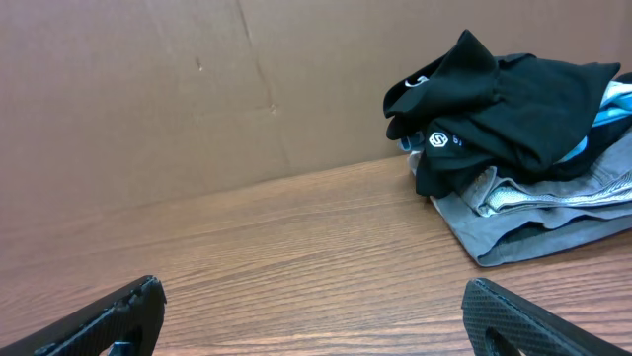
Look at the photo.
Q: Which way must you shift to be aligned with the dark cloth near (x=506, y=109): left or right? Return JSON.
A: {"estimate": "right"}
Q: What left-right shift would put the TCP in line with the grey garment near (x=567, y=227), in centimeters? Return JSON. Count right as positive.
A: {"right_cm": 24.9}
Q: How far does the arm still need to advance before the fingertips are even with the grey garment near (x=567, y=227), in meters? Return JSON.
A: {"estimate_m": 0.193}
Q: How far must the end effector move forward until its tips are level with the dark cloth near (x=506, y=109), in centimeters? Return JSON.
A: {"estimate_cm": 27.1}
